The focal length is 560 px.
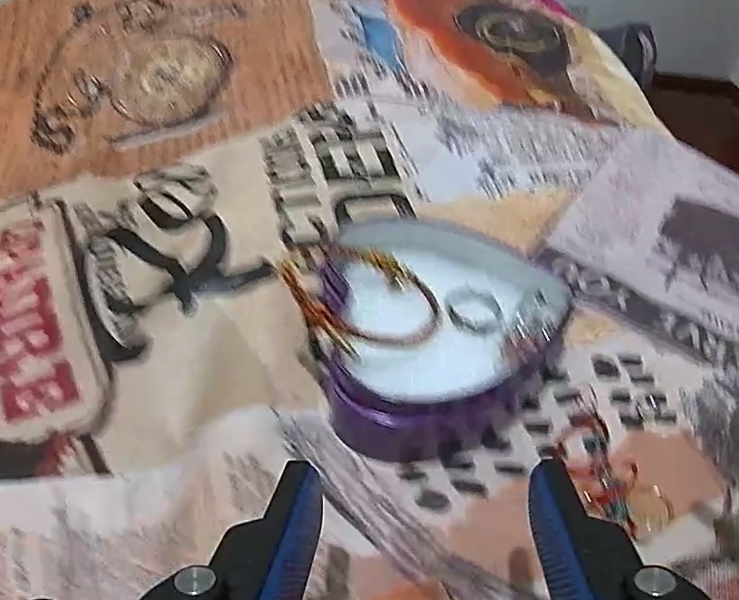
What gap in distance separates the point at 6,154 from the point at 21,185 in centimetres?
5.9

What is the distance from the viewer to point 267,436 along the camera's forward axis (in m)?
0.183

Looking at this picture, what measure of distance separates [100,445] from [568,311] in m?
0.191

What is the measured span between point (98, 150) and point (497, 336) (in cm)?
41.2

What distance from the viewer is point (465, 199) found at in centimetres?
29.3

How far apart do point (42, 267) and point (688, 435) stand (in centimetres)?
31.1

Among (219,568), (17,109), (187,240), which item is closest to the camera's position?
(219,568)

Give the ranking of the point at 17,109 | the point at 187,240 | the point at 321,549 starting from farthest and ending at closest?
the point at 17,109 > the point at 187,240 > the point at 321,549

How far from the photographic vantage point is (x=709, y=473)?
0.176 m

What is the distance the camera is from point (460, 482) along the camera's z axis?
6.93 inches

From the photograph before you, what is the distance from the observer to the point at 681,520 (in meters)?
0.161

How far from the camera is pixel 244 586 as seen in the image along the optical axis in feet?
0.247

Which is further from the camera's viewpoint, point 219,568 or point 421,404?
point 421,404

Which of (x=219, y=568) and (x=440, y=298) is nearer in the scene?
(x=219, y=568)

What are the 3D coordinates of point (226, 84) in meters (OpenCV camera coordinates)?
(-0.142, -0.209, 0.501)

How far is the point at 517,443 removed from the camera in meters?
0.193

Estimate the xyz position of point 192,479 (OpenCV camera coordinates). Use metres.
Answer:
(-0.062, 0.060, 0.176)

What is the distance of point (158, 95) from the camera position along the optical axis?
1.623 feet

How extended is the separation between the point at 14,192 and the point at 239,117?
216mm

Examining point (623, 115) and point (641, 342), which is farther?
point (623, 115)

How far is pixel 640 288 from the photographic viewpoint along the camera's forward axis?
25.1cm

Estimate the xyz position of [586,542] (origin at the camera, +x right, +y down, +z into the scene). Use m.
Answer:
(0.035, 0.039, 0.079)

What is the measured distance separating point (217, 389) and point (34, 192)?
339 mm
